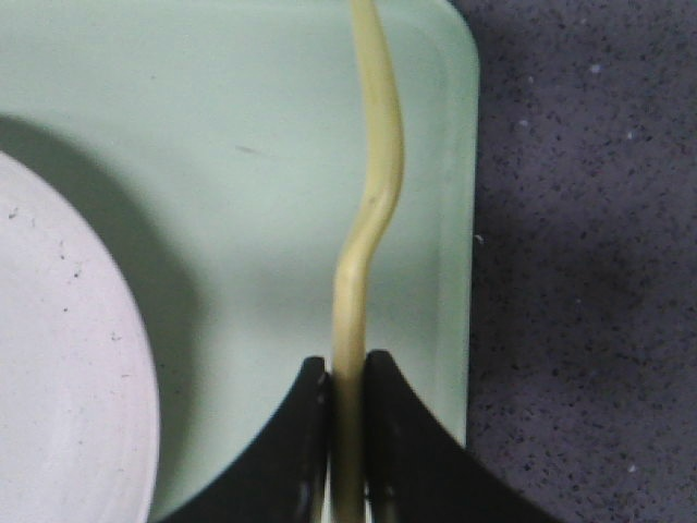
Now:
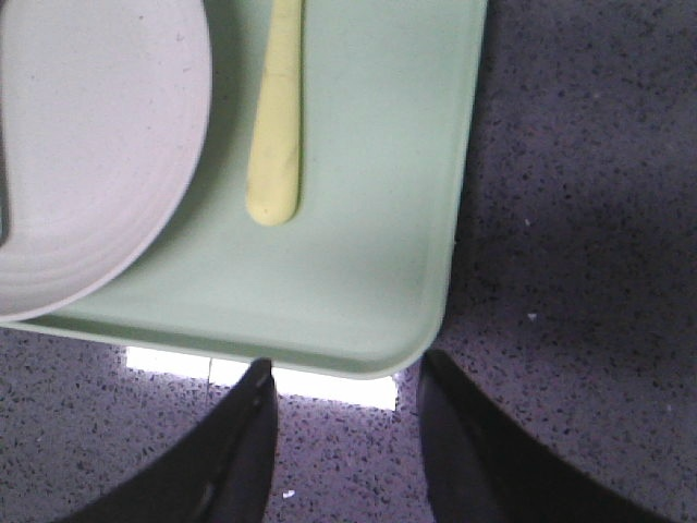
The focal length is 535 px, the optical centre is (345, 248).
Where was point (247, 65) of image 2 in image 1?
[202, 360]
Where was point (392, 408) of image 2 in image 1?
out of view
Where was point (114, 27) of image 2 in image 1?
[34, 327]
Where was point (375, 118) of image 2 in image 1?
hidden
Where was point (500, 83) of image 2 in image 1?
[492, 367]
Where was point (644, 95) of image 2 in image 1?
[644, 376]
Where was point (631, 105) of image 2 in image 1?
[632, 387]
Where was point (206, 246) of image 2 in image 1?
out of view
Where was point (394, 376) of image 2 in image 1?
out of view
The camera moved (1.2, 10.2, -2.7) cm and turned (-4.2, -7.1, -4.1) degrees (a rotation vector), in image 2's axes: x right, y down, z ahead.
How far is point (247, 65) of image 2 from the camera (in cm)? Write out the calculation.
Same point in image 1: (202, 360)
Lens distortion: small
Corrected for the turn = (202, 360) rotated by (4.2, 7.1, 4.1) degrees = (266, 310)
Disparity in y = 310 - 65 = 245 px
Pixels from centre = 310 - 248 = 62 px
Depth = (focal length · move down - pixels from centre · move ahead) / disparity = (535 · 10.2 - 62 · (-2.7)) / 245 = (5457 - (-167.4)) / 245 = 5624.4 / 245 = 23.0 cm
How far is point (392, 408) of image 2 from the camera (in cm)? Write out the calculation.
Same point in image 1: out of view, so can't triangulate
Estimated depth ≈ 22.9 cm
